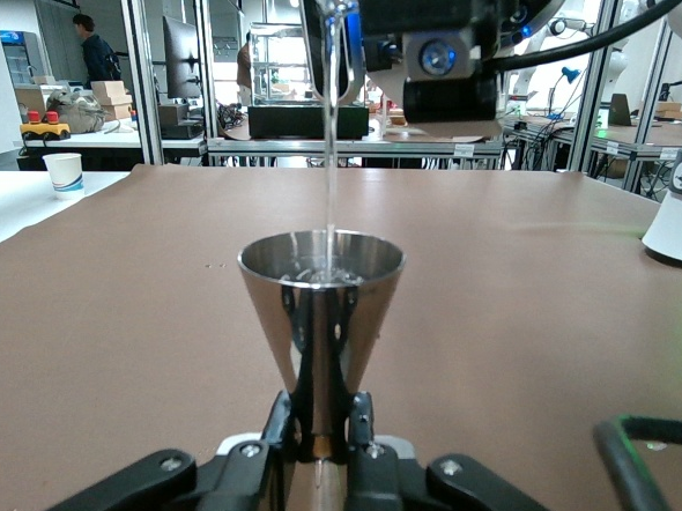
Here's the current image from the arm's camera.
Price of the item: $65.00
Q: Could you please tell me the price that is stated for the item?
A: $65.00
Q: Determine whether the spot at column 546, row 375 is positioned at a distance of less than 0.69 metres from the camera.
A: Yes.
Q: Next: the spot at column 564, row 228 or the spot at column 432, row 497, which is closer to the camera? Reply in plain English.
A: The spot at column 432, row 497, by the look of it.
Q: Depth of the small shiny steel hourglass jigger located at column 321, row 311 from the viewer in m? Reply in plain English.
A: Close to 0.109 metres.
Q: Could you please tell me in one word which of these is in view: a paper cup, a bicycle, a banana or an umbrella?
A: Cup
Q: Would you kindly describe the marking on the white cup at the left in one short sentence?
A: The white cup has a blue design around its lower part.
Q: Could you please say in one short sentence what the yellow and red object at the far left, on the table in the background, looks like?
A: It looks like a yellow toy vehicle with red parts on top.
